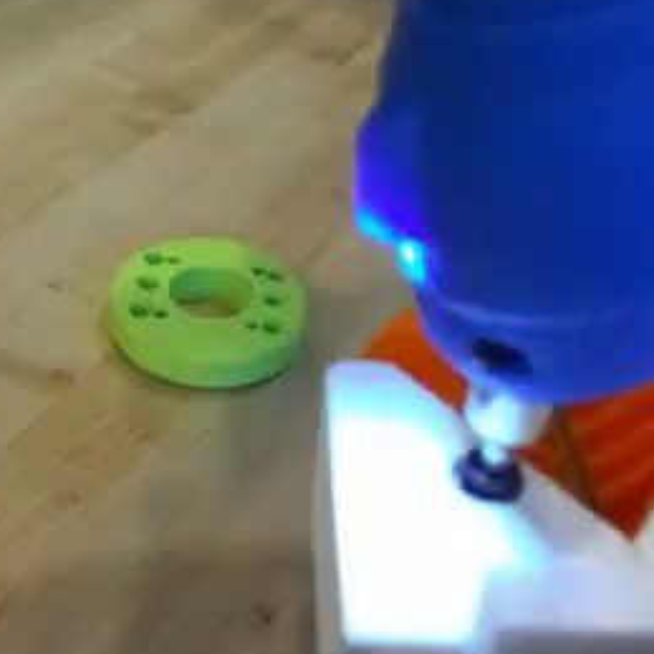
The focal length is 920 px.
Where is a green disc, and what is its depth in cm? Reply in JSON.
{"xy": [208, 301], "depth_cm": 43.7}
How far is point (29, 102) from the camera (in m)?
0.581
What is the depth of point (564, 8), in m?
0.096
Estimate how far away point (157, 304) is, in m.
0.406
